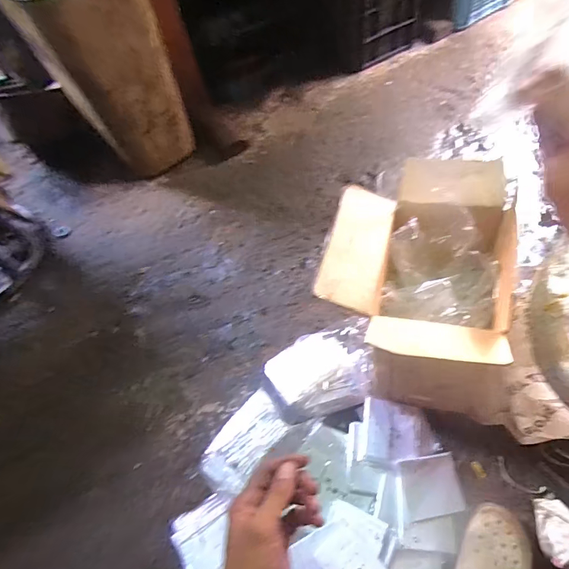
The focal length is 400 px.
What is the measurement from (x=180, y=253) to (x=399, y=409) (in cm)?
71.0

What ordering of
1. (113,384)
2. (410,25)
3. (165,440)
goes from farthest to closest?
(410,25), (113,384), (165,440)

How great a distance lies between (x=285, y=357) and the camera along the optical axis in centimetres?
85.3

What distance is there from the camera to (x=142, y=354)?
1.023 m

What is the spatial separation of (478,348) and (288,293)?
594 millimetres

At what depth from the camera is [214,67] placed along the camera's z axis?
1309 mm

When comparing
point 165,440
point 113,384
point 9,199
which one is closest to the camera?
point 165,440

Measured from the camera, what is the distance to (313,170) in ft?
3.953

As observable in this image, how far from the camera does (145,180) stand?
50.41 inches

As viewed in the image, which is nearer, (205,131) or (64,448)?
(64,448)

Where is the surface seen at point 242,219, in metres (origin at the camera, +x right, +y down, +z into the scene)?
(-0.113, -0.181, 1.159)

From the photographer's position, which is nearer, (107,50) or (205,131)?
(107,50)

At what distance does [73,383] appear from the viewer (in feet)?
3.414

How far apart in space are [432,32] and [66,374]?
5.275ft

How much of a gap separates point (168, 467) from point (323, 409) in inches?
12.90

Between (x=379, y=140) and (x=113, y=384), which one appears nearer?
(x=113, y=384)

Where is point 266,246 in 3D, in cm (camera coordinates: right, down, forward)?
(-4.4, -10.3, 110.8)

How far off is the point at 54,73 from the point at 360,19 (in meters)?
0.909

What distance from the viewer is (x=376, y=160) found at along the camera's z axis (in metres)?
1.230

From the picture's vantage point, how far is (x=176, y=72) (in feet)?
3.697

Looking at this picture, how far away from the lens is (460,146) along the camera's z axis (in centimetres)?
119.3

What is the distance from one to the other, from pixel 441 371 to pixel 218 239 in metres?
0.692

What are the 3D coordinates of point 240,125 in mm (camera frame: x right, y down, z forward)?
(-130, -504, 1323)
